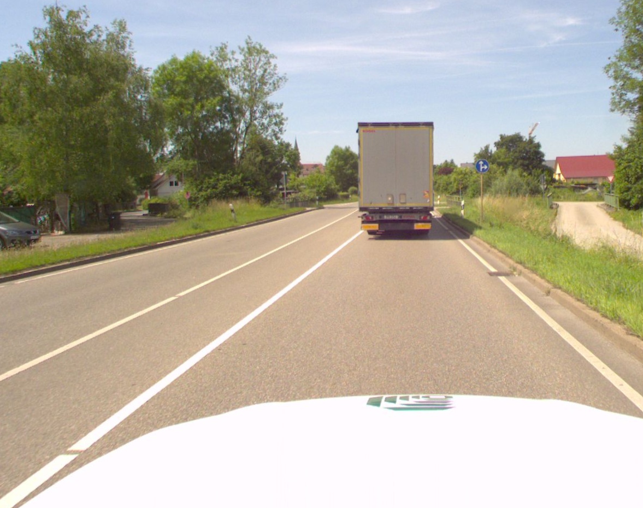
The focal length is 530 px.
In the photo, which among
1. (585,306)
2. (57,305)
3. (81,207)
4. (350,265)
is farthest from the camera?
(81,207)

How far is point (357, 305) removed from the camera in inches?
295

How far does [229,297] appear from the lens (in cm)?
852

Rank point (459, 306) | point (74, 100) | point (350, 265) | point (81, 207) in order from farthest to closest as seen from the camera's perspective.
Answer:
point (81, 207)
point (74, 100)
point (350, 265)
point (459, 306)

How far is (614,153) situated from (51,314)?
1466 inches

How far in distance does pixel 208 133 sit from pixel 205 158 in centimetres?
985

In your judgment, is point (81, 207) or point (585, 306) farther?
point (81, 207)

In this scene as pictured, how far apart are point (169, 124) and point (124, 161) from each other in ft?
36.6

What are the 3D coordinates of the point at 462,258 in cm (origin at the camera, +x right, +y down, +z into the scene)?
(340, 11, 1225)

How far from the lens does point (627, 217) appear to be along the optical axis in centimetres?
2696

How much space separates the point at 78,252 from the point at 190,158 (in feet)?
133

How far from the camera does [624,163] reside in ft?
98.8

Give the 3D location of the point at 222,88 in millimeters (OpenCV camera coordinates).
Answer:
(-8016, -13826, 45130)

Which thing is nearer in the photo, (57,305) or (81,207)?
(57,305)

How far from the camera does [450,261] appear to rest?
1164 centimetres

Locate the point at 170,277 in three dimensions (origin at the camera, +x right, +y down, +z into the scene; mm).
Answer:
(-2810, 394, 10939)

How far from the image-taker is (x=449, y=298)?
303 inches

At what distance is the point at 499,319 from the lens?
6.25 meters

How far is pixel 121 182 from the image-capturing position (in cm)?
3540

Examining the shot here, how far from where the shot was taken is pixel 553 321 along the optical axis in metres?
6.05

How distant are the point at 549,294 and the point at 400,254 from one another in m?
6.07

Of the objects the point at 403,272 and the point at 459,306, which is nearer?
the point at 459,306

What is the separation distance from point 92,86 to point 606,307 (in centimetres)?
3253
